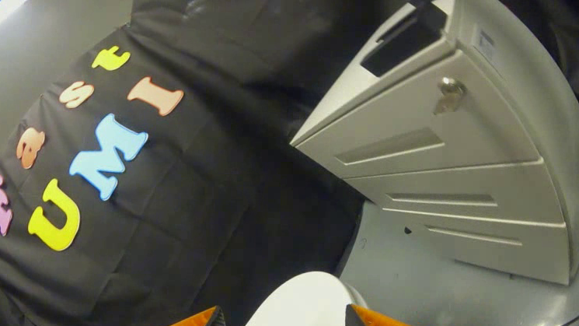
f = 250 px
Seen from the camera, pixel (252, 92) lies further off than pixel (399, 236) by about 30.3 cm.
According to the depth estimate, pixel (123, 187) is 93.5 cm from the camera.
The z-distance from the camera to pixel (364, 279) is 88.8 cm.
